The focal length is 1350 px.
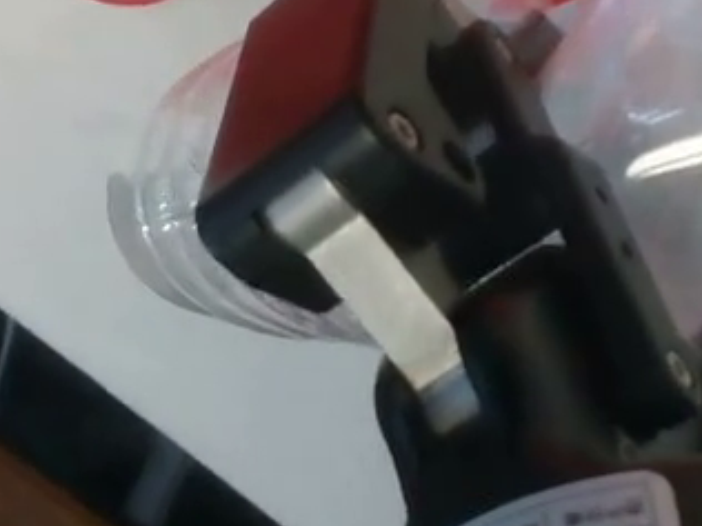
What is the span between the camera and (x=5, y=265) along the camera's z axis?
64.5cm

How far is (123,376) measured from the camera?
0.69 meters

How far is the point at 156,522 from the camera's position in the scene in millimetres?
944

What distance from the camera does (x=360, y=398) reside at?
0.65m

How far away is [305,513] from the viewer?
751 mm

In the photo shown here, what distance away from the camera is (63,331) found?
674 mm

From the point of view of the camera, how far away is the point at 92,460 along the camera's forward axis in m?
0.91

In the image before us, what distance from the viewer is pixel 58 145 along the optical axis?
0.57m

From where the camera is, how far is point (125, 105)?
53.8 centimetres

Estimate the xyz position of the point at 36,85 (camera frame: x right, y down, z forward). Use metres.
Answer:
(-0.125, -0.070, 0.544)
